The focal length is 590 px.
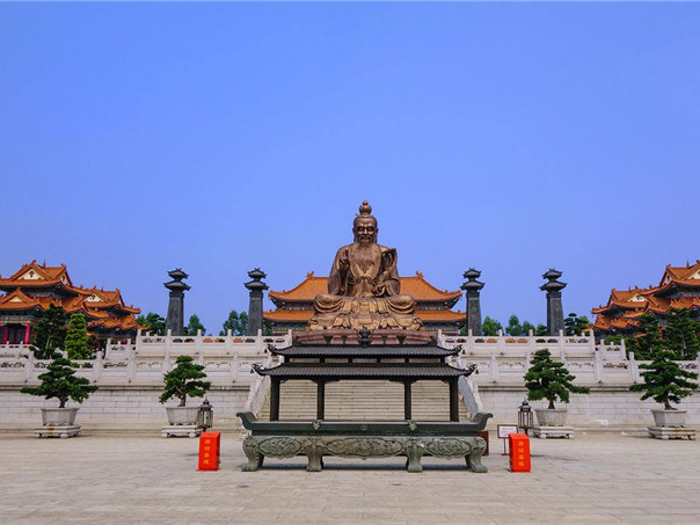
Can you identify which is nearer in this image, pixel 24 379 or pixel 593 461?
pixel 593 461

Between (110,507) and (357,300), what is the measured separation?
66.5 ft

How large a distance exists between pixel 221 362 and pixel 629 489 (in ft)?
64.9

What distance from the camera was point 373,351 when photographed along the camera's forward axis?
1293 centimetres

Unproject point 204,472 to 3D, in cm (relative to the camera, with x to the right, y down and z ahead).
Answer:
(-287, 414, 1166)

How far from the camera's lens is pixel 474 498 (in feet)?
28.8

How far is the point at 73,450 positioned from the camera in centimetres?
1614

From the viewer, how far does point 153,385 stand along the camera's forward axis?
2297 centimetres

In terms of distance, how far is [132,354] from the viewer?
28529 millimetres

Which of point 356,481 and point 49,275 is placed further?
point 49,275

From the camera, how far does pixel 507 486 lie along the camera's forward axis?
32.6 feet

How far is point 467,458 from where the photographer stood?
467 inches

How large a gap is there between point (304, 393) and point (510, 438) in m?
10.2

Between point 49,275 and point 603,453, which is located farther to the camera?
point 49,275

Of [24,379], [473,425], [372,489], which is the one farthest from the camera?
[24,379]

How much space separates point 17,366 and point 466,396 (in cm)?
1787

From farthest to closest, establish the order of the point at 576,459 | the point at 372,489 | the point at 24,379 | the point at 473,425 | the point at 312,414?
the point at 24,379, the point at 312,414, the point at 576,459, the point at 473,425, the point at 372,489

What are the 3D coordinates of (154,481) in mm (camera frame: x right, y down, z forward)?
(-3461, 3888, 10501)

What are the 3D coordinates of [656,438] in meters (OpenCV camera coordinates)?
(10.24, 5.89, 19.49)

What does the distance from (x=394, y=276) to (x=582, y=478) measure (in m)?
19.4

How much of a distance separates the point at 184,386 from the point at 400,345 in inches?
406

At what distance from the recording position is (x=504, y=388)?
22.2m

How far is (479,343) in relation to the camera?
29.8 metres
